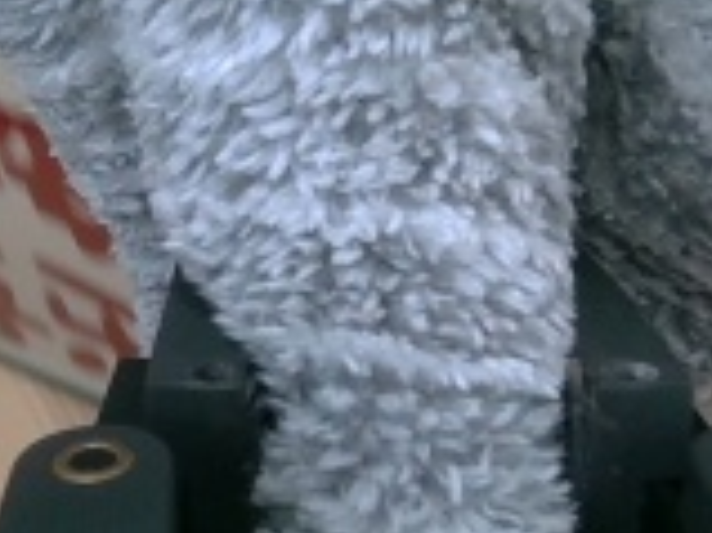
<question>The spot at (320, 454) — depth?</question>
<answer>Maybe 78 millimetres.</answer>
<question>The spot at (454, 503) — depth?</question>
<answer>Maybe 77 millimetres.</answer>
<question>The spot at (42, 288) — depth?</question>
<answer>Maybe 258 millimetres.</answer>
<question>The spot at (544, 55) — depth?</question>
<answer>Maybe 81 millimetres.</answer>
